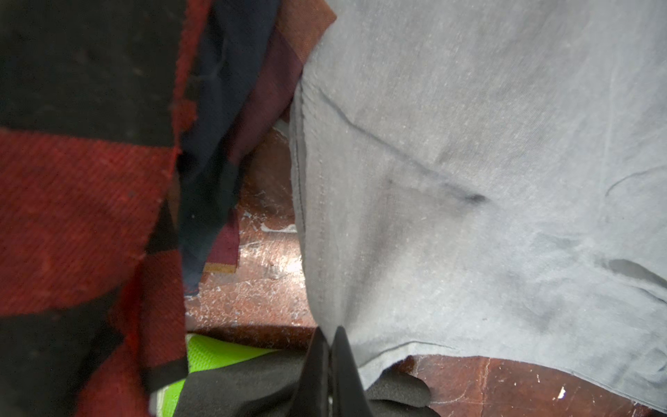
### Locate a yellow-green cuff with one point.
(215, 354)

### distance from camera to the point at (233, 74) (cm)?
8.5 cm

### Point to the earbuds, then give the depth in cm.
I can't find the earbuds in this picture.

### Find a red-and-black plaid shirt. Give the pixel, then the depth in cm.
(72, 216), 5.3 cm

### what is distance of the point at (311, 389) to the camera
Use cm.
6.4 cm

